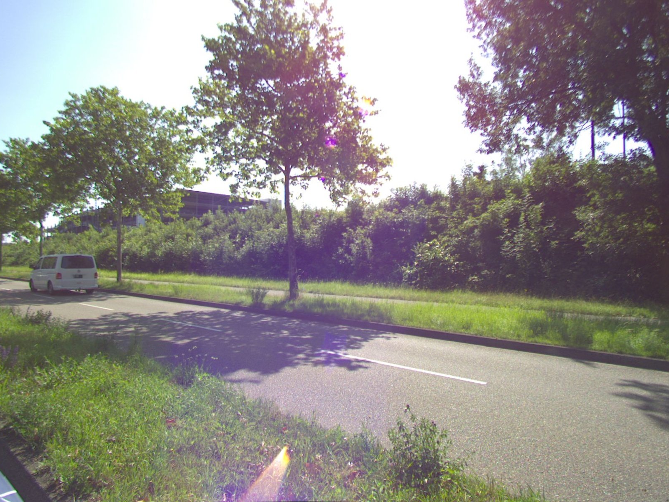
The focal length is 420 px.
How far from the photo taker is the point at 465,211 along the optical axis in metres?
26.9

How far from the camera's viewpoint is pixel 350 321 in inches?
427

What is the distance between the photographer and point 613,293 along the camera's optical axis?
57.9 feet

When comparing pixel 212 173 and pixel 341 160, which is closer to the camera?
pixel 341 160

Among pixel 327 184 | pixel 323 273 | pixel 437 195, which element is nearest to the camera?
pixel 327 184

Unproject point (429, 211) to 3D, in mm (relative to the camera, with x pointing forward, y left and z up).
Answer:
(29841, -6602, 2663)

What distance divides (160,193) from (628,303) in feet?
75.6

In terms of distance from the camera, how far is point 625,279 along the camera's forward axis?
1794cm

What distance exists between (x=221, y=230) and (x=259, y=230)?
273 inches

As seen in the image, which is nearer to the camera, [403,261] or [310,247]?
[403,261]

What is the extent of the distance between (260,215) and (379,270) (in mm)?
21433

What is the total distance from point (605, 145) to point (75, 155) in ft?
83.5

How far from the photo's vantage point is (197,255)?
129 feet

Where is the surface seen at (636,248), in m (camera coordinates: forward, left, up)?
(16.30, -11.13, 0.09)

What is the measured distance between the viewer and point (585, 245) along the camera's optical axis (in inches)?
709

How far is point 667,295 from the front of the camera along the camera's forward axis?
53.7 feet

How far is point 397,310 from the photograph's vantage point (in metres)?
11.9

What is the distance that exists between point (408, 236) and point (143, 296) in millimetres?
16387

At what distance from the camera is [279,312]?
41.1 ft

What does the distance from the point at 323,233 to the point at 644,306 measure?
1912 centimetres

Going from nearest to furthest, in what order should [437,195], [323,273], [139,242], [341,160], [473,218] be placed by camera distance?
[341,160] → [473,218] → [323,273] → [437,195] → [139,242]

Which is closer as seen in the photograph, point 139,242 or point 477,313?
point 477,313

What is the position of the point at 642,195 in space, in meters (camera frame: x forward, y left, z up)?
(15.67, -10.92, 1.92)
